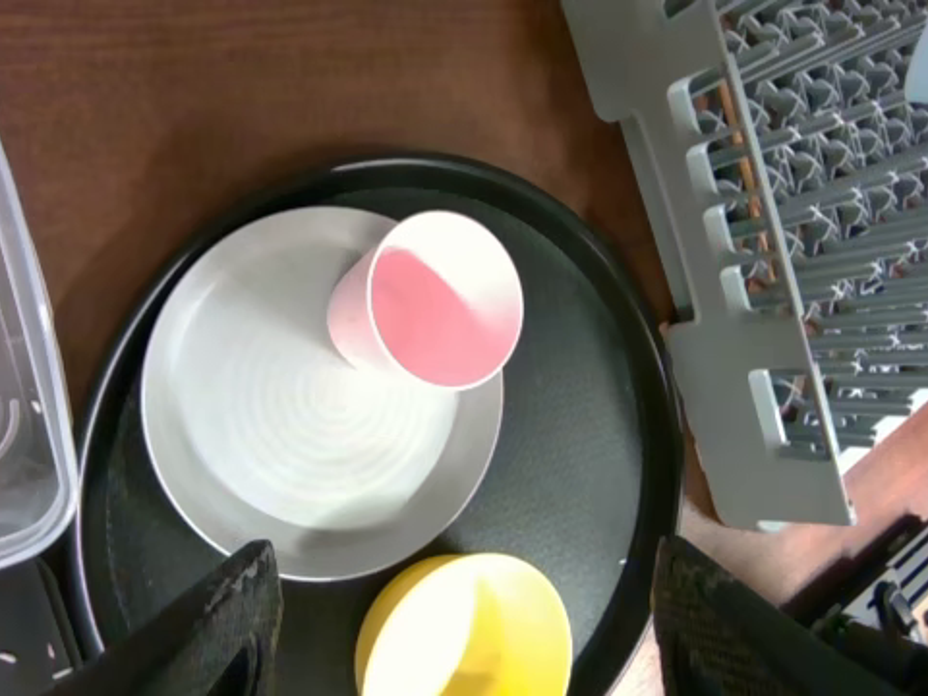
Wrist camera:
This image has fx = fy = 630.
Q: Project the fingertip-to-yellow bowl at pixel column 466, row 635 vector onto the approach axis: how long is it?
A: about 0.183 meters
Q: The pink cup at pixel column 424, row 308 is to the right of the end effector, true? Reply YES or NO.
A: NO
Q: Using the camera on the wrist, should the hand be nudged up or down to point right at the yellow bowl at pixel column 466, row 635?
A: down
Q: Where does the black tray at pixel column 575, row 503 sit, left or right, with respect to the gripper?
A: right
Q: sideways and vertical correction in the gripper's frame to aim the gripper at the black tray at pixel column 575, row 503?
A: 0.068 meters right; 0.200 meters down
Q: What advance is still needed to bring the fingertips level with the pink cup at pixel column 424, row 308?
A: about 0.234 meters
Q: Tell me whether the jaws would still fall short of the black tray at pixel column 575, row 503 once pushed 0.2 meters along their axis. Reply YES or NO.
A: YES
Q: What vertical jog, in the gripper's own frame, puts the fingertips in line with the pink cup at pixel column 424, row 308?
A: 0.053 meters down
